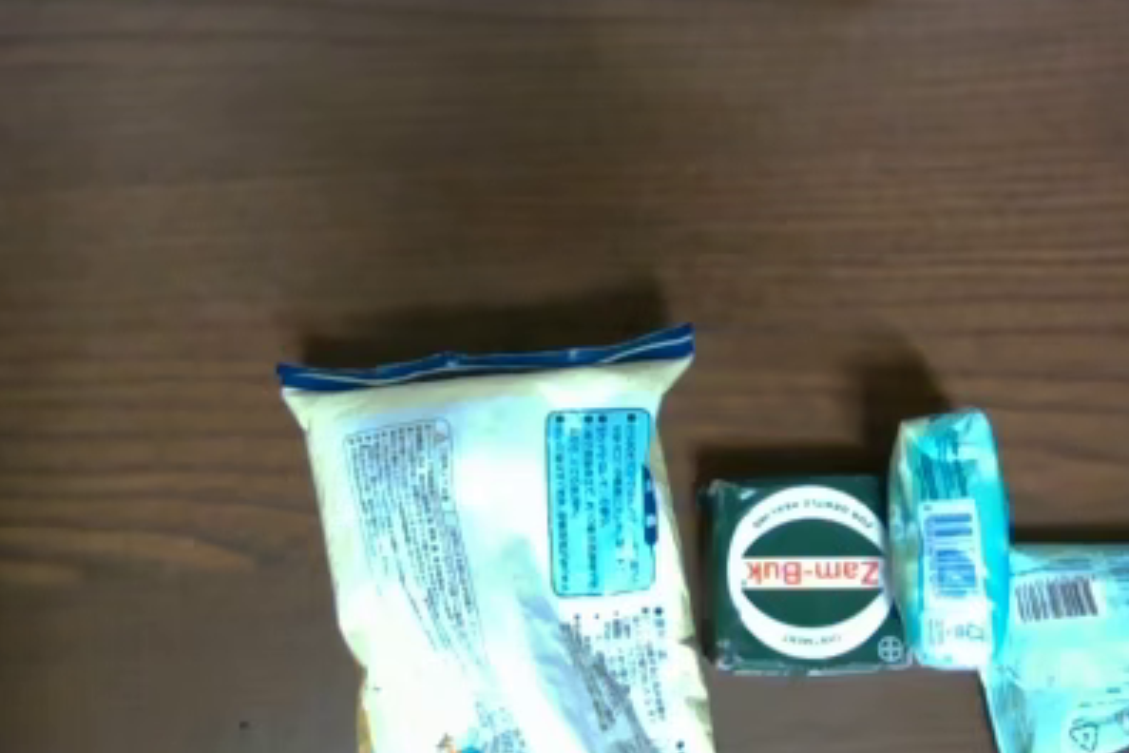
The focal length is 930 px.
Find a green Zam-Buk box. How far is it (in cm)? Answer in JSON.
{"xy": [802, 606], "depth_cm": 29.6}
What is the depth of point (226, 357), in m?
0.332
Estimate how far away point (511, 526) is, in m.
0.290
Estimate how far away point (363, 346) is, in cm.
33.2
